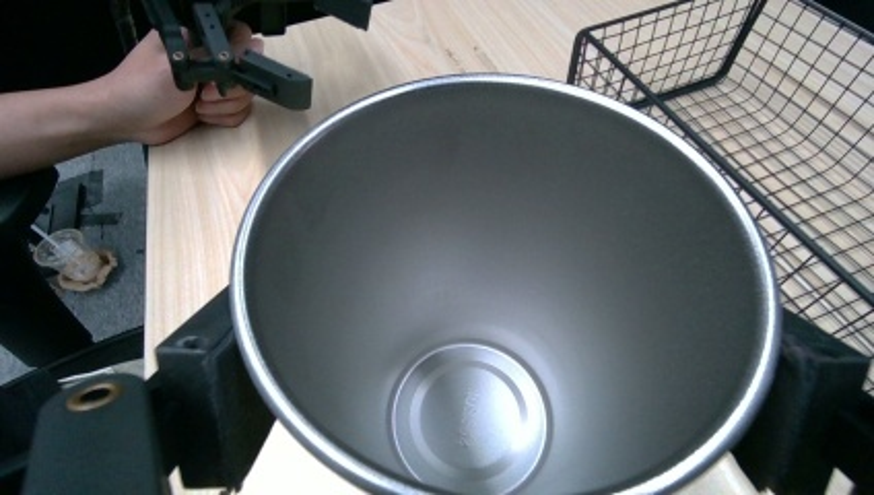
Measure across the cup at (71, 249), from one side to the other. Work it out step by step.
True size ≈ 9.3 cm
Edge pixels: (61, 272), (79, 233)
Apparent size = √((79 − 61)² + (272 − 233)²) = 43 px
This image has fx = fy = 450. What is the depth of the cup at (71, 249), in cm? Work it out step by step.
Distance from the camera = focal length × true size ÷ apparent size = 450 × 9.3 ÷ 43 = 97.3 cm
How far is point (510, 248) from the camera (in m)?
0.112
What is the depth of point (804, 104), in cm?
33.4
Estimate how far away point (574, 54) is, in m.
0.280
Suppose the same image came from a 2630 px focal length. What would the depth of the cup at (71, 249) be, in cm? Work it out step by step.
Distance from the camera = focal length × true size ÷ apparent size = 2630 × 9.3 ÷ 43 = 568.8 cm
